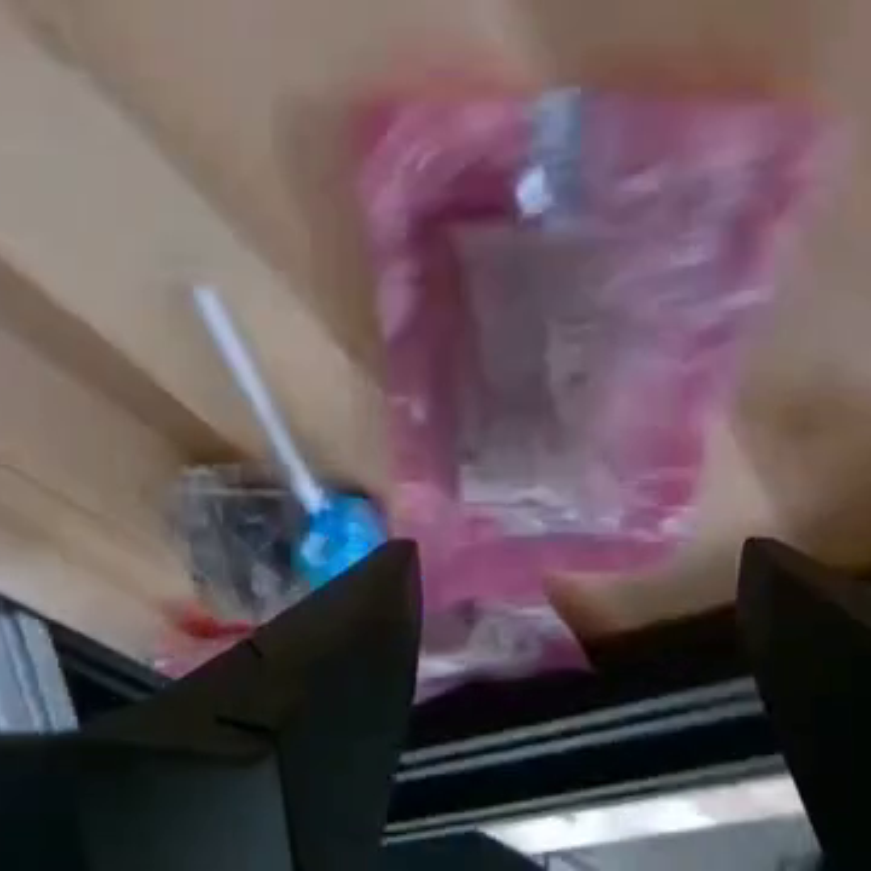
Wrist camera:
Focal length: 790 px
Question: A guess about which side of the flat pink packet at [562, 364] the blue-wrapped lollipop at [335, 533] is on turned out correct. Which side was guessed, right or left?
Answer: Left

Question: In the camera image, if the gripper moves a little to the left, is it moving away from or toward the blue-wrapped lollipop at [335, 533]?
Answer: Toward

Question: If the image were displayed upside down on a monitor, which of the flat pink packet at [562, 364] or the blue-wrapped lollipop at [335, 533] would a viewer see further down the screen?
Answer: The flat pink packet

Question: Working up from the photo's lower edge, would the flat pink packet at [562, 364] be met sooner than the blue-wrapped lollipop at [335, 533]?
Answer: No

